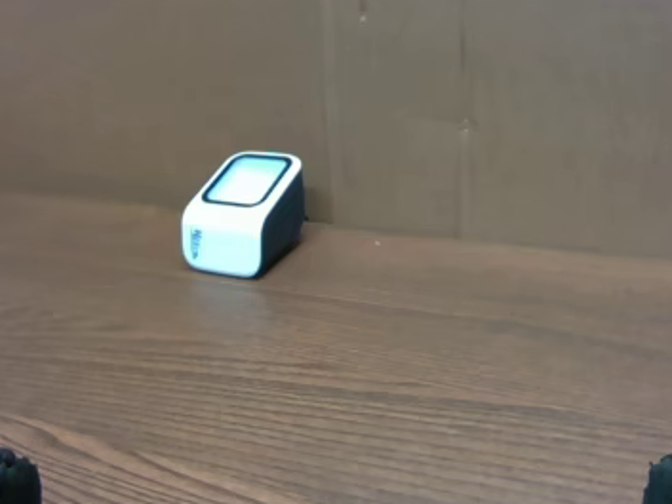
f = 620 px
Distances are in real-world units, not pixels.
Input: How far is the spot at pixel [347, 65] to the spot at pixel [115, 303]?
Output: about 32.3 centimeters
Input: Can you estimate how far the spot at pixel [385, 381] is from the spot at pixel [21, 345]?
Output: about 29.9 centimeters
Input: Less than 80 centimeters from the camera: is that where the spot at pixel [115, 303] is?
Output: yes
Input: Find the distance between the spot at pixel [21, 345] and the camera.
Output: about 50.4 centimeters
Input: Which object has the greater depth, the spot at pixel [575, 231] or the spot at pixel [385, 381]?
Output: the spot at pixel [575, 231]
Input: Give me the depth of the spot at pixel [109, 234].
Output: about 71.7 centimeters
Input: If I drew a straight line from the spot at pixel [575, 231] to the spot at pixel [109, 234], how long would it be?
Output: about 50.9 centimeters
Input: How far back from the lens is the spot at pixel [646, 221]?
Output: about 56.5 centimeters
